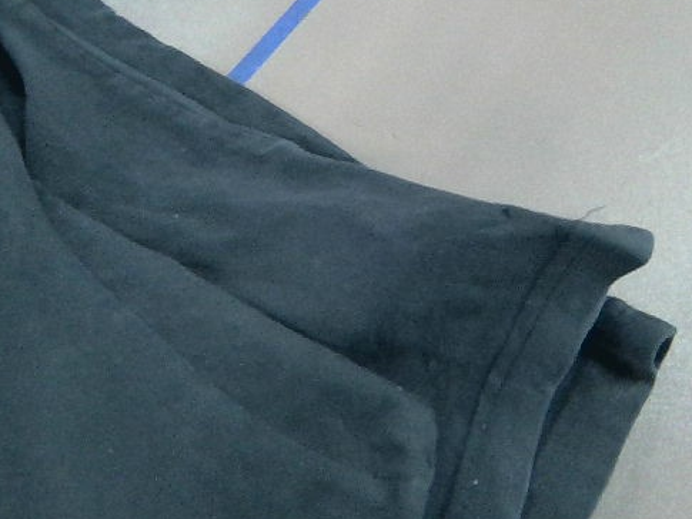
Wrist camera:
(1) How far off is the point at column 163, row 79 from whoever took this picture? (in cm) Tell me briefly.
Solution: 31.5 centimeters, roughly.
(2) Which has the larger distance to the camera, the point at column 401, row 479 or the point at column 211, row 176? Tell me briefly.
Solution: The point at column 211, row 176 is farther.
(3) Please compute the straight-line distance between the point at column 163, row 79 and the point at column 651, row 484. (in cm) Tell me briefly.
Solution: The distance is about 26.8 centimeters.
